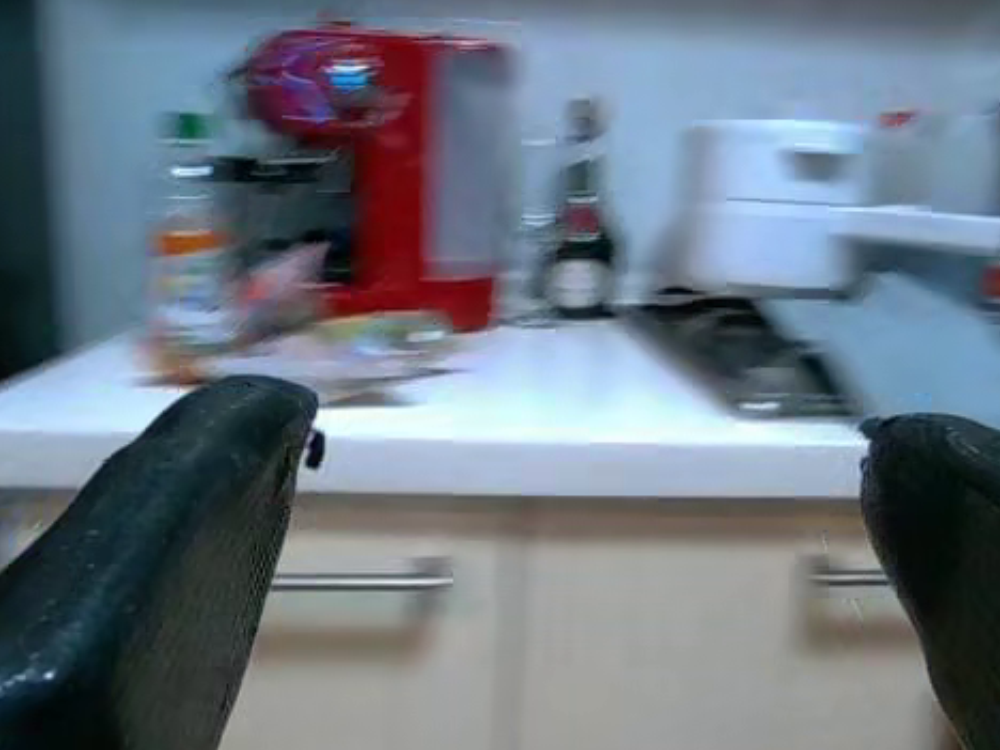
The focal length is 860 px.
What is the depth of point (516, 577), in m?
0.511
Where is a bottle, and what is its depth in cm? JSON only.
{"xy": [580, 263], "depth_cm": 92.0}
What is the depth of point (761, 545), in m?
0.523
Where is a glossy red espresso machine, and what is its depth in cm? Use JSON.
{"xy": [409, 112], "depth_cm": 79.3}
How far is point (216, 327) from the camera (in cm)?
55.0
